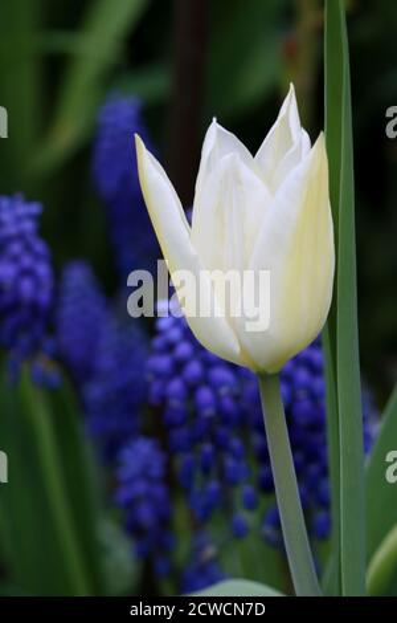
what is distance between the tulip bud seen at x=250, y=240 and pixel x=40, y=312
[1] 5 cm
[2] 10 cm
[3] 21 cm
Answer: [3]
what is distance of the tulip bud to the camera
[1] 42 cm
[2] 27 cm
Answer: [1]
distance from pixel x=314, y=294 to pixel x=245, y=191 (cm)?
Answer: 3 cm
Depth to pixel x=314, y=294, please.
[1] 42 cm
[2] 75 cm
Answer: [1]
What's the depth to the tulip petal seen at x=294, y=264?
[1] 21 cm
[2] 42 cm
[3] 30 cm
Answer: [2]
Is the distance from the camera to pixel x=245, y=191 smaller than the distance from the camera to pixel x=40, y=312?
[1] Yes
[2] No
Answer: [1]
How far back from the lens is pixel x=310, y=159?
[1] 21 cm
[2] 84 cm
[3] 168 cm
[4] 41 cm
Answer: [4]
